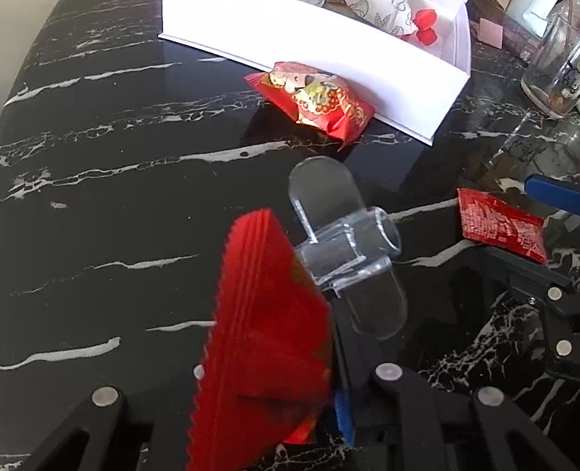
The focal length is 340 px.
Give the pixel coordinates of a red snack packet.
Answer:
(266, 348)

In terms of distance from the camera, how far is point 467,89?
0.868 ft

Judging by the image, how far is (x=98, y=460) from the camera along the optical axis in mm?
47

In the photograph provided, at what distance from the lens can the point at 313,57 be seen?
193mm

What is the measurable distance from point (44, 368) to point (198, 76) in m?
0.194

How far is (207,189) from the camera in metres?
0.160

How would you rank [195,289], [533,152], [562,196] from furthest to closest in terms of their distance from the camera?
[533,152] > [562,196] > [195,289]

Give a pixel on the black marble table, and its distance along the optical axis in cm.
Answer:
[100, 205], 14.5 cm

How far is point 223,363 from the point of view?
0.055 metres

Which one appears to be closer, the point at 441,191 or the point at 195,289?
the point at 195,289

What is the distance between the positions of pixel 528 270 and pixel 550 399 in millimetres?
84

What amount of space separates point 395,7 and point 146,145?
0.842 ft

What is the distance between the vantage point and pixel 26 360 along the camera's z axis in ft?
0.339

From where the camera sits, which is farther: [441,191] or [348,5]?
[348,5]

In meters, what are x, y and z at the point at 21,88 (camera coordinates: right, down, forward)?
(-0.206, -0.108, 0.176)

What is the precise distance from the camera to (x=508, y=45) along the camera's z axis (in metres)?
0.374

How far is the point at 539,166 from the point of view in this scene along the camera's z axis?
23.0cm

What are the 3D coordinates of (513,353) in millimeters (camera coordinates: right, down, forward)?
(118, 64, 142)

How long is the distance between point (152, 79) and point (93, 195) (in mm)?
98
